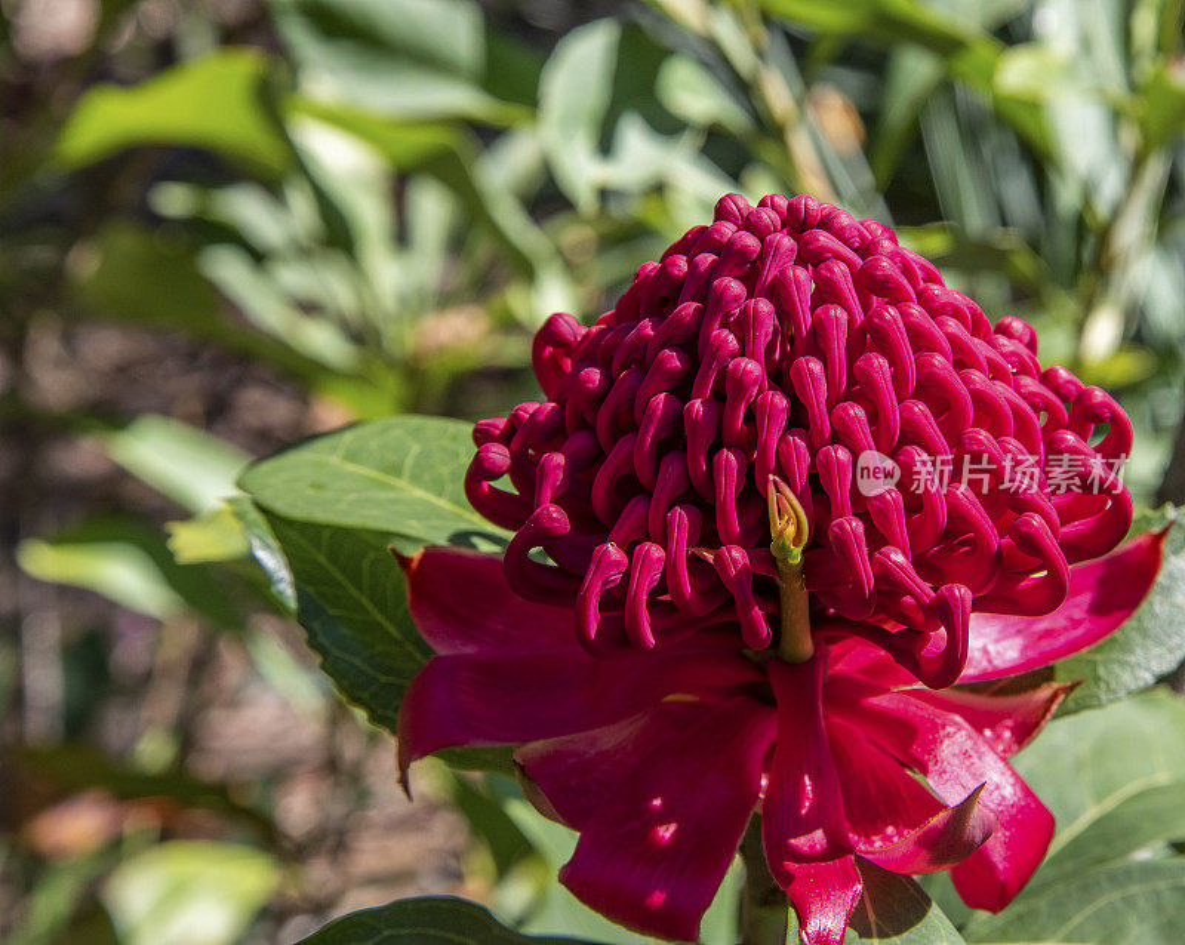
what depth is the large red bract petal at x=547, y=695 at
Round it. around 27cm
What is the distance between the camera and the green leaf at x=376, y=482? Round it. around 31cm
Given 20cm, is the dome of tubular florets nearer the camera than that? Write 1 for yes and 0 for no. 0
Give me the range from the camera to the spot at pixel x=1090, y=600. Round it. around 28cm
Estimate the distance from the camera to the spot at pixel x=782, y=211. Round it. around 28cm
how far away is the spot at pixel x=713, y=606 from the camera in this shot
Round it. around 26cm
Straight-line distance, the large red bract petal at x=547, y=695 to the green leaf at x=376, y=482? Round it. around 6cm
